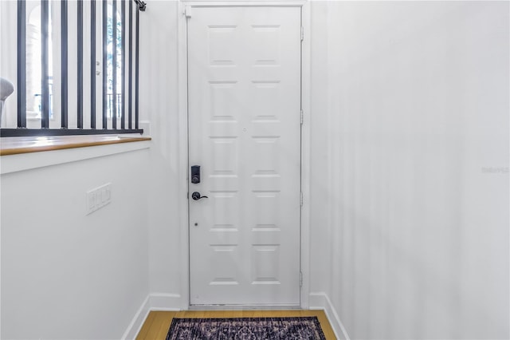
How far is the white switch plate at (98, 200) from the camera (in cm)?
165.5
